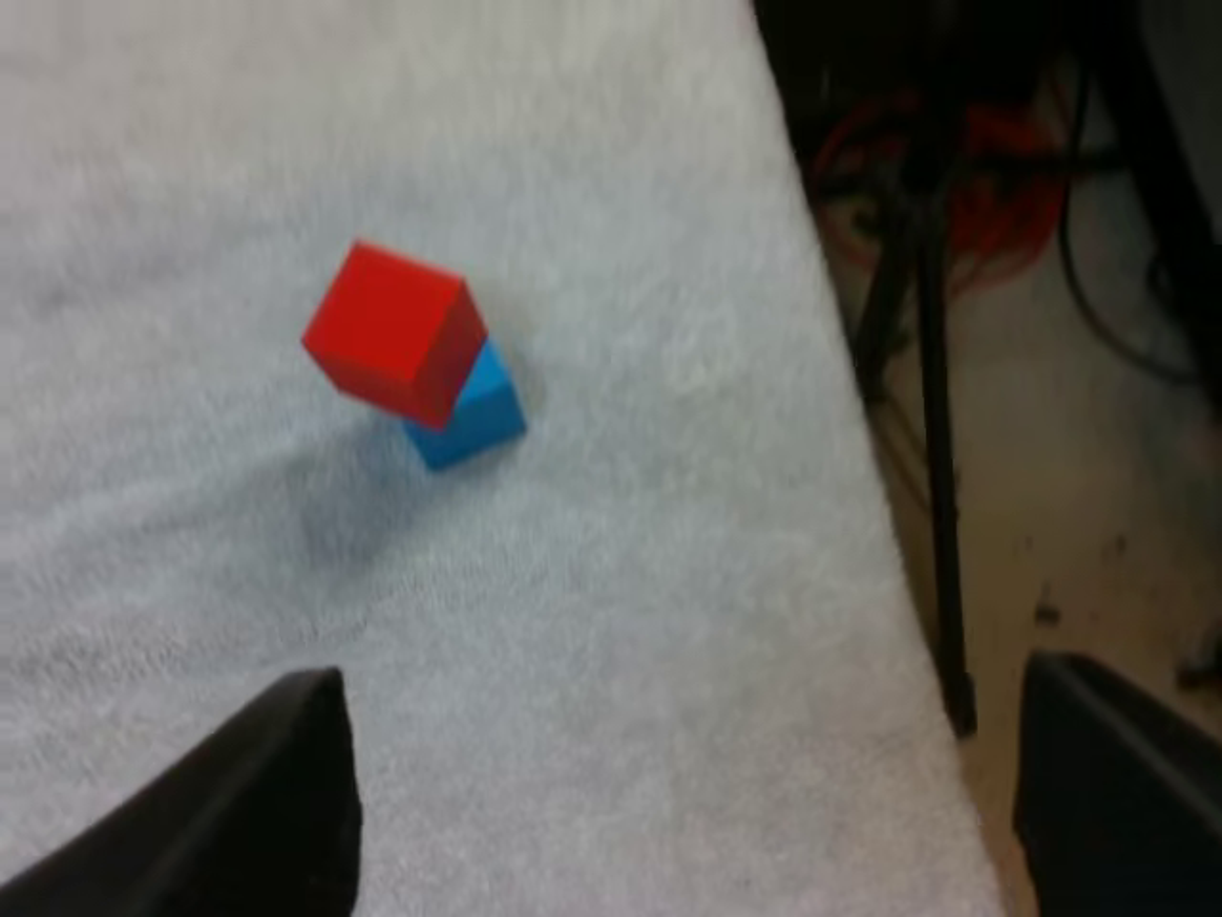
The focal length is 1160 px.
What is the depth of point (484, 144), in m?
0.486
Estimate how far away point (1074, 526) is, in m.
1.263
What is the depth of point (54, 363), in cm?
45.2
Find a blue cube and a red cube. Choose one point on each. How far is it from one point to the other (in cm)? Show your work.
Blue cube: at (485, 419), depth ~ 41.6 cm
Red cube: at (396, 333), depth ~ 36.4 cm
Gap in the image plane ~ 3.3 cm
Depth gap = 41.6 - 36.4 = 5.2 cm
Total distance = sqrt(gap in the image plane**2 + depth gap**2) = sqrt(3.3**2 + 5.2**2) = 6.2 cm
